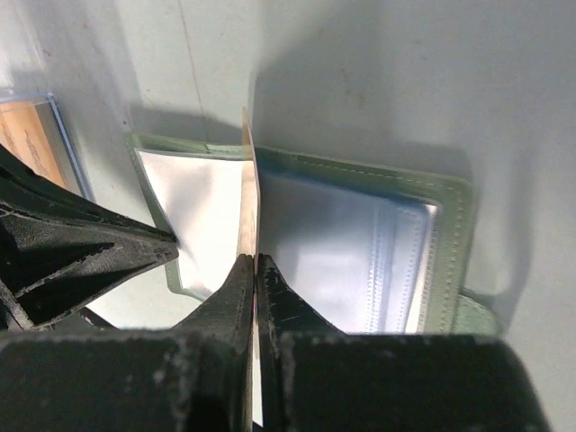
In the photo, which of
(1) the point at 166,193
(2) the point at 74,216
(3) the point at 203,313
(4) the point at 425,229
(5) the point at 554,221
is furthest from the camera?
(1) the point at 166,193

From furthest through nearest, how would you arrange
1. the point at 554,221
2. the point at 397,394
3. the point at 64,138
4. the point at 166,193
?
the point at 64,138 > the point at 166,193 > the point at 554,221 > the point at 397,394

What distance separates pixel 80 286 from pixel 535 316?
19.6cm

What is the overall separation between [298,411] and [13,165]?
0.644ft

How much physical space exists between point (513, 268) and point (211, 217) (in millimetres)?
124

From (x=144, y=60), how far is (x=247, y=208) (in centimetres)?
8.2

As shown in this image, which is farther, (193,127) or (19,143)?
(19,143)

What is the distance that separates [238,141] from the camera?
158 millimetres

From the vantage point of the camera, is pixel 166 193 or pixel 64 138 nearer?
pixel 166 193

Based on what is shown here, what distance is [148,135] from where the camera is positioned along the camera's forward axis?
191 millimetres

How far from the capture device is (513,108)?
101 mm

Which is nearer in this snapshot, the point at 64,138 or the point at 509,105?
the point at 509,105

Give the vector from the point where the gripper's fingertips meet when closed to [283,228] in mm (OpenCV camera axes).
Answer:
(10, -13, 10)

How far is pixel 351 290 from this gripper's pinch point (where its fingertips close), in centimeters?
3.9

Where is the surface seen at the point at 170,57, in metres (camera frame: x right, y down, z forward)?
(-0.049, -0.067, 0.159)

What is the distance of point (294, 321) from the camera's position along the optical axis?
0.084m

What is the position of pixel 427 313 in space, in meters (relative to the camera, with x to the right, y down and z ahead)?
(0.049, 0.035, 0.142)

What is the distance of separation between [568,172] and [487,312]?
2.03 inches

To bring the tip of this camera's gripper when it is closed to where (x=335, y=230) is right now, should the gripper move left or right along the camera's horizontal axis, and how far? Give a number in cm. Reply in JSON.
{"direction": "right", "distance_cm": 2.9}

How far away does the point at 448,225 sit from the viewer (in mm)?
123

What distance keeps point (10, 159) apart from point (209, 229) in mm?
100

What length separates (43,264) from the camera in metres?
0.178

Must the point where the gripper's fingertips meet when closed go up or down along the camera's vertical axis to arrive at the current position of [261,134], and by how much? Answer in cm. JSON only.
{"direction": "up", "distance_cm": 4.9}

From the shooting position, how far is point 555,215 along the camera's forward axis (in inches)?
4.18

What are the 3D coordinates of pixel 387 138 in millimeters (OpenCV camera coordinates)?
(30, -24, 122)

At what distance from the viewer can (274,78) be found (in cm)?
13.5

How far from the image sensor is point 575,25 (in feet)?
0.288
